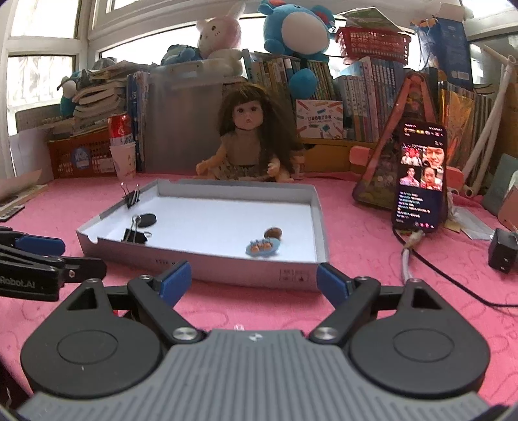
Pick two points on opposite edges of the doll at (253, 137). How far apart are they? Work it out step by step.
Physical size ~ 18.9 cm
Edges: (218, 128), (299, 150)
Size in the image = sqrt((299 - 218)**2 + (150 - 128)**2) = 84 px
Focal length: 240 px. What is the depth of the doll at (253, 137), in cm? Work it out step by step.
Distance = focal length * physical size / size in the image = 240 * 18.9 / 84 = 54.0 cm
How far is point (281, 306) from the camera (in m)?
0.20
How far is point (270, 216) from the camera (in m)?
0.37
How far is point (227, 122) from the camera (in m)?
0.51
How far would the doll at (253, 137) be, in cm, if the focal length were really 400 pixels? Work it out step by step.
Distance = focal length * physical size / size in the image = 400 * 18.9 / 84 = 90.0 cm
